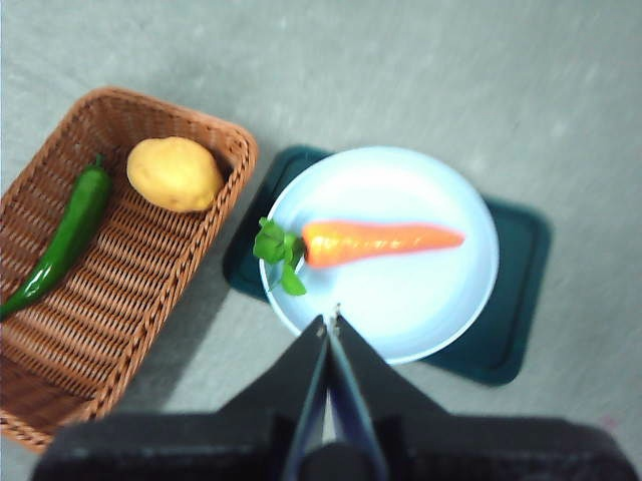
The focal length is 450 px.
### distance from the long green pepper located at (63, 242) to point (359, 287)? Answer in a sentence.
The distance separating the long green pepper located at (63, 242) and point (359, 287) is roughly 0.259m.

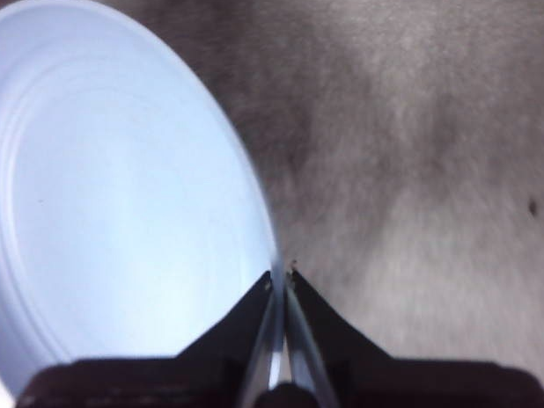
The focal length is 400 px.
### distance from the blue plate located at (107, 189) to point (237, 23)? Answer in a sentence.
The distance separating the blue plate located at (107, 189) and point (237, 23) is roughly 0.098m.

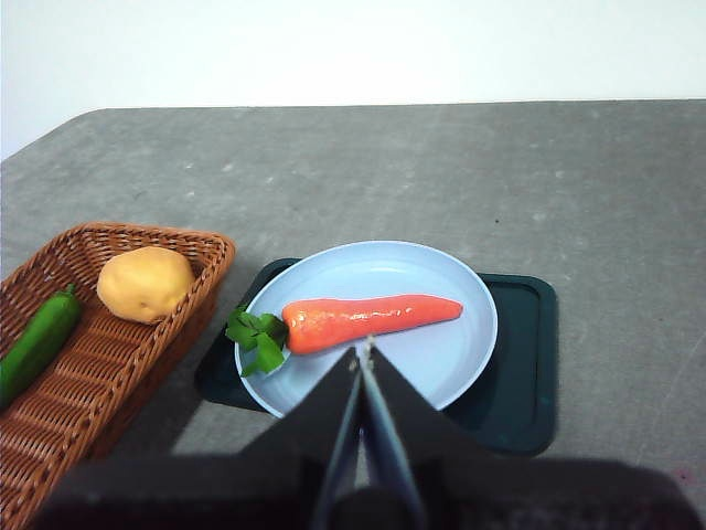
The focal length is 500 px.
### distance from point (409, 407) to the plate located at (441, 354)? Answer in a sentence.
The distance separating point (409, 407) and the plate located at (441, 354) is roughly 0.282m.

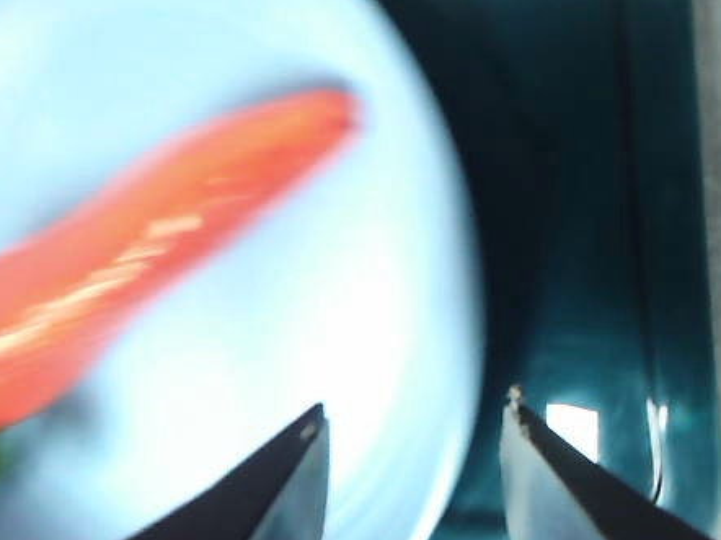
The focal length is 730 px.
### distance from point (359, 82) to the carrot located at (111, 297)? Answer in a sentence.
The distance separating point (359, 82) and the carrot located at (111, 297) is roughly 0.082m.

